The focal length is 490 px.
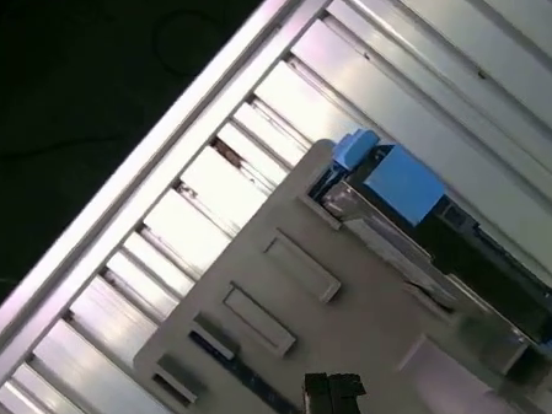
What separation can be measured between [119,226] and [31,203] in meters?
0.979

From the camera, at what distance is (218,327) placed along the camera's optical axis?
33.1cm

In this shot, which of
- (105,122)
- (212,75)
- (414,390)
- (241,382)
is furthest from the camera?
(105,122)

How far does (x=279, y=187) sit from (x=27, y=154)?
3.474 ft

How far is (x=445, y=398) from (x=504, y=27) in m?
0.266

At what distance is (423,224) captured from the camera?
18.6 cm

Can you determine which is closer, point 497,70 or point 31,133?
point 497,70

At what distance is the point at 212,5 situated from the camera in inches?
47.20

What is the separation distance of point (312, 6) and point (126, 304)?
249mm

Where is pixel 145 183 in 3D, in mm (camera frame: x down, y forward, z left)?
(-16, 350, 92)

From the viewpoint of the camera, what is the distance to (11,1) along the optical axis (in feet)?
3.980

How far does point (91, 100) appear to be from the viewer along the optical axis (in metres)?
1.198

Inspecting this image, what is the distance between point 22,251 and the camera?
3.937 ft

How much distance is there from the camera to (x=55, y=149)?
119.9cm

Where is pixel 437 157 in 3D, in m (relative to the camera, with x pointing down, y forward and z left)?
(-0.035, 0.342, -0.114)

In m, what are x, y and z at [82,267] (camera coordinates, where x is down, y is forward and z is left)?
(0.042, 0.347, 0.135)

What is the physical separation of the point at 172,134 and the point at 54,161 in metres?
0.970

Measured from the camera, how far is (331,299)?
0.330m

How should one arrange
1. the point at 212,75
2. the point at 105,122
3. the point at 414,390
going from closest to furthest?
1. the point at 414,390
2. the point at 212,75
3. the point at 105,122

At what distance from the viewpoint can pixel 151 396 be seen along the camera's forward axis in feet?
1.122

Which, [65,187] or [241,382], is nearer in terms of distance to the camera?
[241,382]

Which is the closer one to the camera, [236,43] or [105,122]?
[236,43]

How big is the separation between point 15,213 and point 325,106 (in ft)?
3.563
